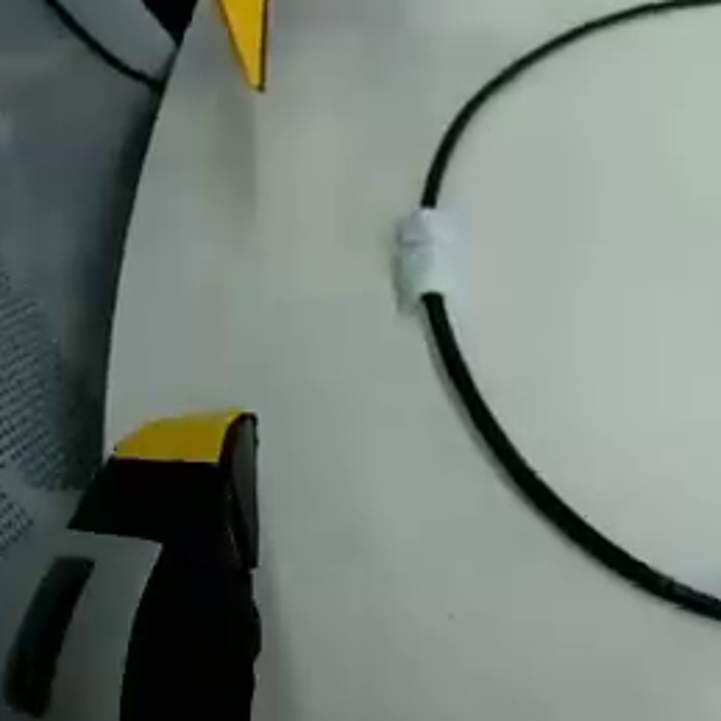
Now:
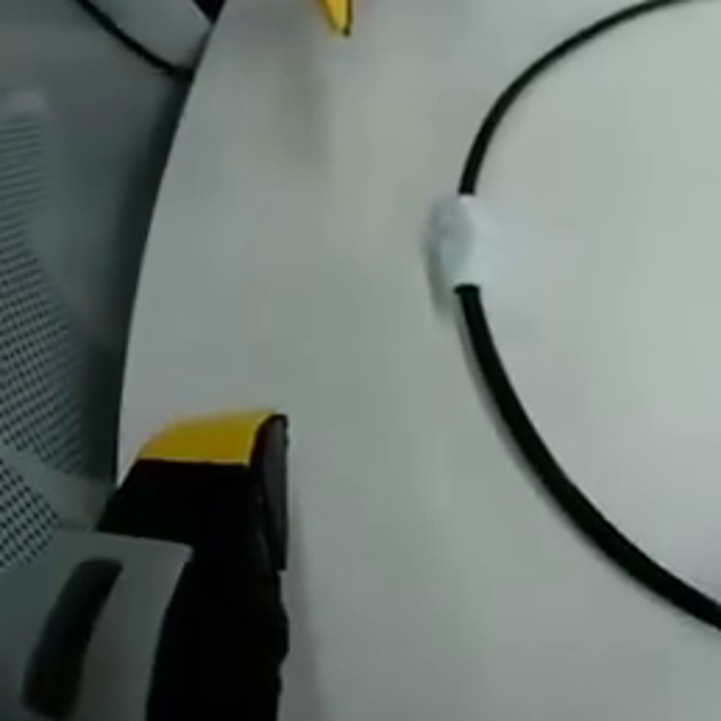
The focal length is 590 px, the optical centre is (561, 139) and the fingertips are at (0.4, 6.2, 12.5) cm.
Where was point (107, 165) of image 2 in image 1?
[84, 178]
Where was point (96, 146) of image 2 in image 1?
[74, 158]
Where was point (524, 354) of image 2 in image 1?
[489, 360]
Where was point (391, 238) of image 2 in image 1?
[354, 252]
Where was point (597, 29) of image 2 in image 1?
[550, 47]
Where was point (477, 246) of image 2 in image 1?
[440, 257]
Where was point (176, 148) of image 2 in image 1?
[150, 163]
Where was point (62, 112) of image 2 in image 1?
[40, 126]
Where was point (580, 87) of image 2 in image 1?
[534, 104]
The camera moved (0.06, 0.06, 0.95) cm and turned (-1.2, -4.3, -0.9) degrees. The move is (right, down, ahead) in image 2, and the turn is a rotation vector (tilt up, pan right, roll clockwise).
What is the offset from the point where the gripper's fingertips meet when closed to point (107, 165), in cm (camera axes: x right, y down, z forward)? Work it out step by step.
Match in image 1: (84, 178)
Lens distortion: too large to triangulate
Depth by eye ≈ 21.4 cm
Right of the camera ≈ -21.1 cm
Down from the camera ≈ 1.2 cm
Offset = (right, down, depth) - fingertips = (-21.1, 1.2, 21.4) - (0.4, 6.2, 12.5) = (-21.5, -5.0, 8.9) cm
Between the fingers? no
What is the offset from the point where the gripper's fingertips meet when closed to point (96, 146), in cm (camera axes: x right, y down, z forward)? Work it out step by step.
Match in image 1: (74, 158)
Lens distortion: too large to triangulate
Depth by eye ≈ 21.1 cm
Right of the camera ≈ -21.6 cm
Down from the camera ≈ 0.3 cm
Offset = (right, down, depth) - fingertips = (-21.6, 0.3, 21.1) - (0.4, 6.2, 12.5) = (-22.0, -5.9, 8.6) cm
Between the fingers? no
